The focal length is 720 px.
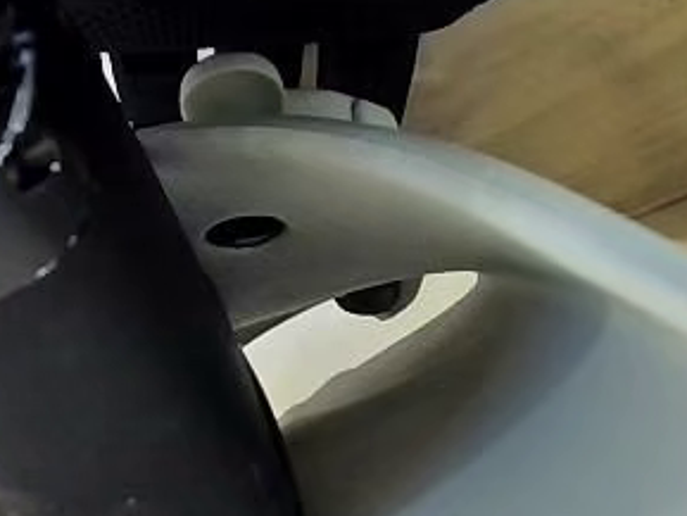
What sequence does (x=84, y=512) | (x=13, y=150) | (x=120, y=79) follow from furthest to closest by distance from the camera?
(x=120, y=79) > (x=84, y=512) > (x=13, y=150)

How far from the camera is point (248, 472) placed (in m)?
0.077

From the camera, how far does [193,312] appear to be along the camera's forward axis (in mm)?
66

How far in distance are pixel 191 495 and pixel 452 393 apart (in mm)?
50

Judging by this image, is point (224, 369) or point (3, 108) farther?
point (224, 369)

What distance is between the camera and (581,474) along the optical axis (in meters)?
0.089

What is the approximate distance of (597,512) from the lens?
0.085 metres

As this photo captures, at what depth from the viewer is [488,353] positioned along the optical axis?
0.111m

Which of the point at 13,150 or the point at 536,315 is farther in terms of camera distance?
the point at 536,315

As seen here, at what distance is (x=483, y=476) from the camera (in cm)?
9.8

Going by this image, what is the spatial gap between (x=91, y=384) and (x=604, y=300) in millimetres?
57

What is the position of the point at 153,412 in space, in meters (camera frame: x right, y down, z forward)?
(-0.017, 0.014, 0.064)

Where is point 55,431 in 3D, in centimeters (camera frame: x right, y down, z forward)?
(-2.5, 1.5, 5.9)

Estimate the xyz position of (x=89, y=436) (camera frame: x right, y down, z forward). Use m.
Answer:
(-0.022, 0.016, 0.061)

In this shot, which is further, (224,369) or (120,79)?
(120,79)

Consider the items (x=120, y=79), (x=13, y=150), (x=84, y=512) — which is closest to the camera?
(x=13, y=150)

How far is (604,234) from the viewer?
75 mm

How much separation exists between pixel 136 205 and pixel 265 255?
0.118 feet

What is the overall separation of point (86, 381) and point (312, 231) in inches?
1.53

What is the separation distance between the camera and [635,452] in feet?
0.280

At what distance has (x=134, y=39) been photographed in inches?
2.74

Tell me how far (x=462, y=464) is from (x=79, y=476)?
0.178ft
